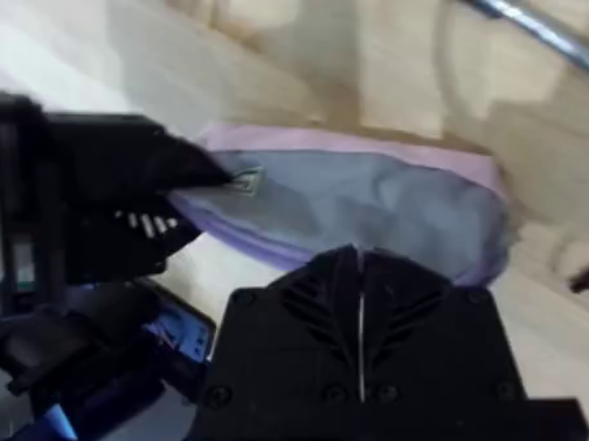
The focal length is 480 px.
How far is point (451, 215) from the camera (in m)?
0.244
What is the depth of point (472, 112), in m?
0.271
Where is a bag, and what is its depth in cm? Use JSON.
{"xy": [377, 195], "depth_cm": 25.4}
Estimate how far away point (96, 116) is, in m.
0.242
